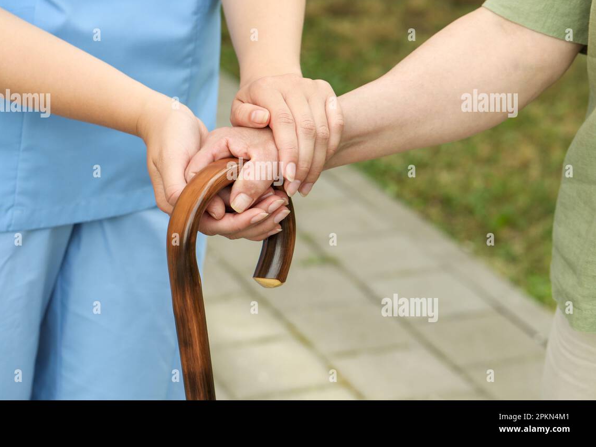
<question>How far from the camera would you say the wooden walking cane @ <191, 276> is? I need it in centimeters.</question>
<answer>Somewhere near 137.0 centimeters.</answer>
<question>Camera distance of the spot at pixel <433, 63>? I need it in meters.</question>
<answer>Maybe 1.618 meters.</answer>
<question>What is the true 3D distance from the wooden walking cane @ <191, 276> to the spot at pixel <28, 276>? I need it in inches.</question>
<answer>I'd say 10.8 inches.</answer>
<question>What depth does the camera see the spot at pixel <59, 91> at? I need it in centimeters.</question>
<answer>It's roughly 146.1 centimeters from the lens.</answer>
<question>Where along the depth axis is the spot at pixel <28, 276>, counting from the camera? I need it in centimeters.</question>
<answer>156.4 centimeters or so.</answer>
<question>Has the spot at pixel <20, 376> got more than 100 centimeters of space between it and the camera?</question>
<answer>yes</answer>
